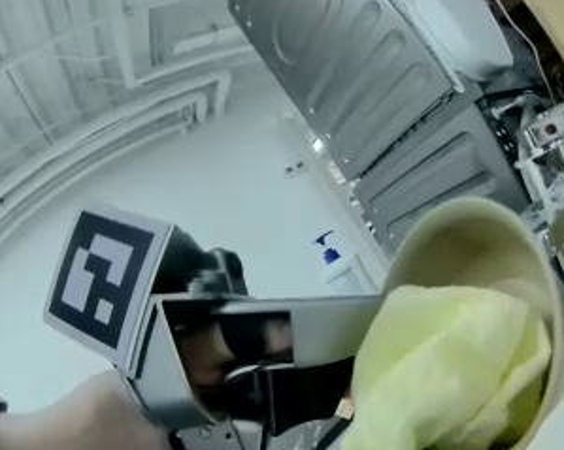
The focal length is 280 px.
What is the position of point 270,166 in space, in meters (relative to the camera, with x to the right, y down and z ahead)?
(-0.101, -0.487, 2.547)

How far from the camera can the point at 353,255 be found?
533mm

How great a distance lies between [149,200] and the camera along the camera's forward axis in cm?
228.1

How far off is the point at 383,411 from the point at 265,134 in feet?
8.853

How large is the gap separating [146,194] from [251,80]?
135.7 cm

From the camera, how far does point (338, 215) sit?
2.523 metres

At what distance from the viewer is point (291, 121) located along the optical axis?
2731 mm

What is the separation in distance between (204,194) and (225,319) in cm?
232.5

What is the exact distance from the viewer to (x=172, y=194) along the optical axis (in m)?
2.322

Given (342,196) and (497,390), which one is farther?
(342,196)

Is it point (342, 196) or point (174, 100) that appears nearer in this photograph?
point (174, 100)

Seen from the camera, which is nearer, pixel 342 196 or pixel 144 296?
pixel 144 296

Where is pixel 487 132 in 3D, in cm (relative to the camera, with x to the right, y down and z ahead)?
(37.2, -20.6, 46.4)

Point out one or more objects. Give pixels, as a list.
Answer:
- yellow cloth (436, 381)

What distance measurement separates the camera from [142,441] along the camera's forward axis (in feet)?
0.449

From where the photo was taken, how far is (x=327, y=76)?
78.1 centimetres

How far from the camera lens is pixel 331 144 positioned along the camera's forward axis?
2.942ft

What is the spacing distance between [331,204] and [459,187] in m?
1.980
